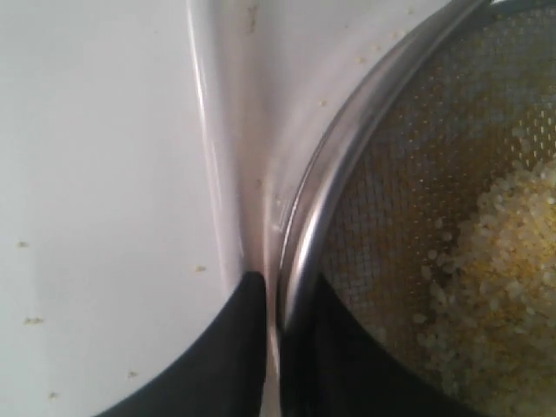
distance the spot at pixel (225, 388) to the tray at pixel (235, 130): 7.6 centimetres.
distance the spot at pixel (366, 37) to the grains at pixel (495, 278): 8.4 centimetres.
distance the spot at pixel (183, 90) to the spot at pixel (258, 314): 6.9 centimetres.
distance the spot at pixel (524, 18) to the spot at pixel (275, 123): 7.9 centimetres.
estimated depth of the tray at pixel (235, 130): 12.5 centimetres.
the spot at pixel (258, 314) depth (from camera): 9.3 centimetres.
the spot at pixel (225, 388) camera range: 6.6 centimetres.
the grains at pixel (495, 278) observed depth: 13.3 centimetres.
